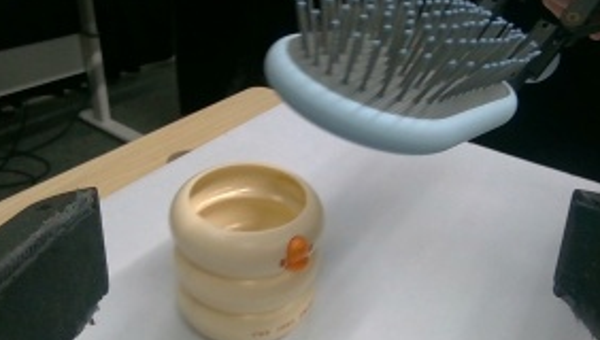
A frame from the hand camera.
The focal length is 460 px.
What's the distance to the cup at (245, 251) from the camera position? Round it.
~27 centimeters.
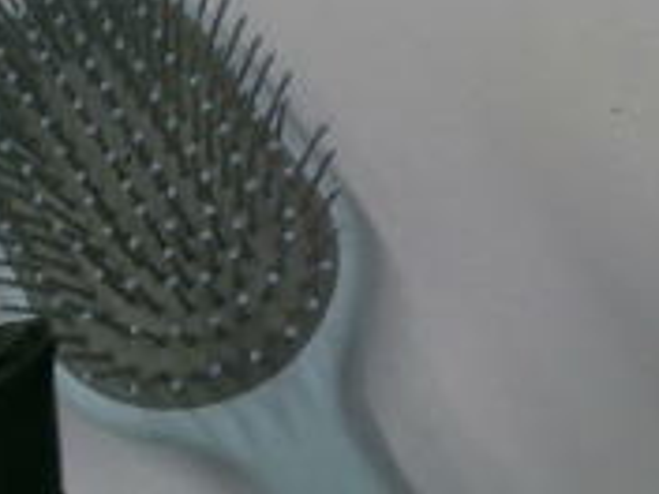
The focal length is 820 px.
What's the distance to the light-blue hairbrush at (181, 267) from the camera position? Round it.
~16 centimeters.
